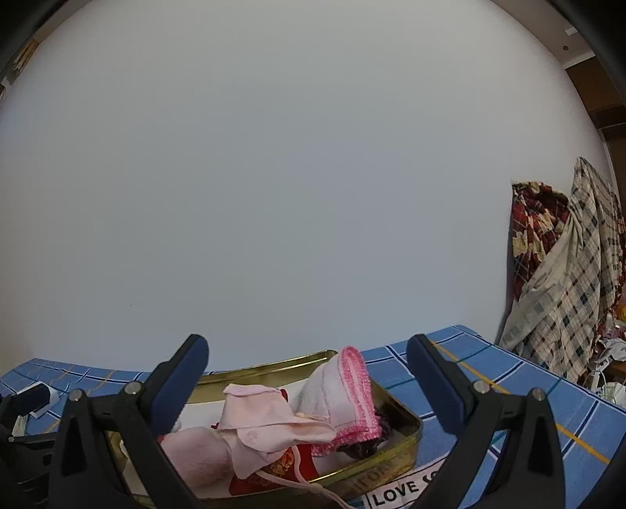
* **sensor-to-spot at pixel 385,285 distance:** 0.388 meters
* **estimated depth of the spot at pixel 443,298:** 0.405 meters
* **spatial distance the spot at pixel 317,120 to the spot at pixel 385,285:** 0.299 meters
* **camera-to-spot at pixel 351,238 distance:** 0.374 meters
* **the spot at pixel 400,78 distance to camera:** 0.344 meters
